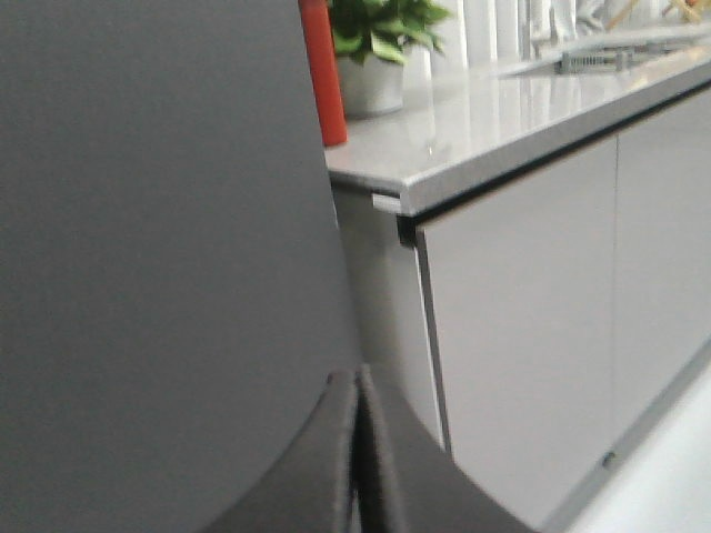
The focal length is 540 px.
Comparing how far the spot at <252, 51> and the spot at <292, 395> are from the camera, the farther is the spot at <292, 395>.
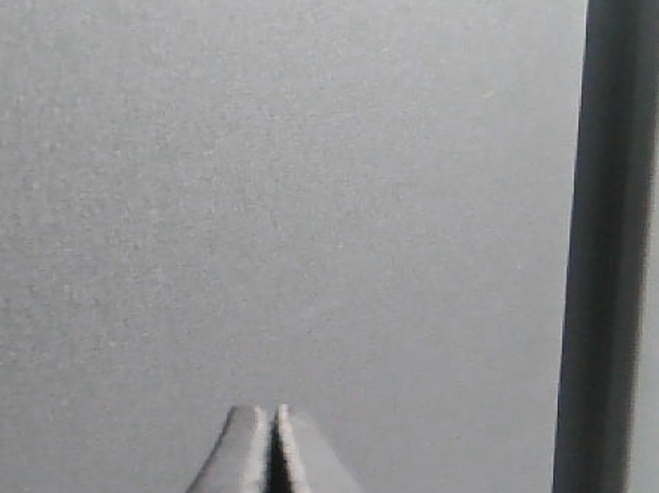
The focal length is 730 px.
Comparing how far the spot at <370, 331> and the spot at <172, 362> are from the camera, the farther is the spot at <370, 331>.
